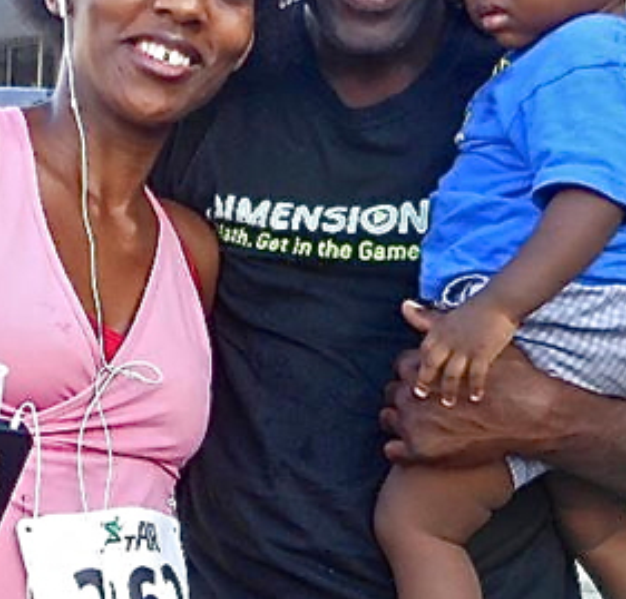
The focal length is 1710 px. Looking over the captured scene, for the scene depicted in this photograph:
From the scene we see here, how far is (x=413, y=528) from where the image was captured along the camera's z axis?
6.77 ft

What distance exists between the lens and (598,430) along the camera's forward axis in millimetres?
2134

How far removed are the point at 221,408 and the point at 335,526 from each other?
0.69 ft

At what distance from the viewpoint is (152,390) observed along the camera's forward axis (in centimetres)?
199

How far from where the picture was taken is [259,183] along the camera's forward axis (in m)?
2.16

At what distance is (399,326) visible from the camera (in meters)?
2.19

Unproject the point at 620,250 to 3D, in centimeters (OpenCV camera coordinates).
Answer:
(40, -6, 226)

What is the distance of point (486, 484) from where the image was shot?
85.0 inches

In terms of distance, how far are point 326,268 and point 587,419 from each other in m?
0.37

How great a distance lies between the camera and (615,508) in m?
2.32

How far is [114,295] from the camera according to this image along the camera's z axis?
2018 mm

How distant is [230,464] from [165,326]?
0.76 feet

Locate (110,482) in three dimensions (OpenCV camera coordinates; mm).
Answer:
(-236, 213, 1982)

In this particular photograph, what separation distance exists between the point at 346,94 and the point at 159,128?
0.89 feet

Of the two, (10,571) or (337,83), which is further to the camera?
(337,83)

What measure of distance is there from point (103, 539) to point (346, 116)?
632 mm

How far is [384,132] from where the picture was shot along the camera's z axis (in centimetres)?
219

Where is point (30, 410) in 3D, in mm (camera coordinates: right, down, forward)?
(-317, 124, 1907)

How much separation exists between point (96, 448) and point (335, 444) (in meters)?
0.33
